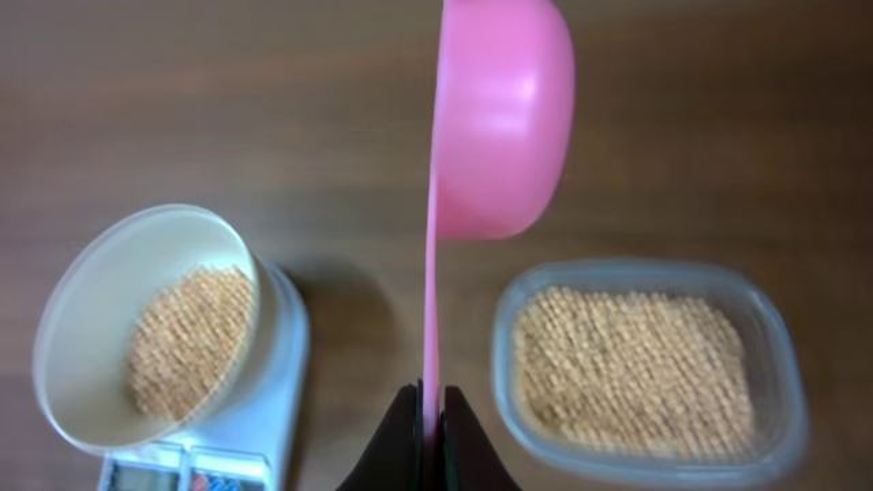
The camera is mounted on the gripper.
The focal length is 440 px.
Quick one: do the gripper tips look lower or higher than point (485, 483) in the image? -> higher
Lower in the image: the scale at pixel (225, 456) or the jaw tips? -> the scale at pixel (225, 456)
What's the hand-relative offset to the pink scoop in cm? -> right 1.7 cm, up 6.3 cm, forward 3.5 cm
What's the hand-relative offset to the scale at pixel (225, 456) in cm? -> left 15.7 cm, down 21.3 cm, forward 16.3 cm
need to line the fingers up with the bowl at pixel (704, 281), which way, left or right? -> right
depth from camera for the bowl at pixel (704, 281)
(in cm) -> 26.4 cm
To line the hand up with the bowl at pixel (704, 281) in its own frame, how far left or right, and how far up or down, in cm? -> right 16.3 cm, down 5.8 cm
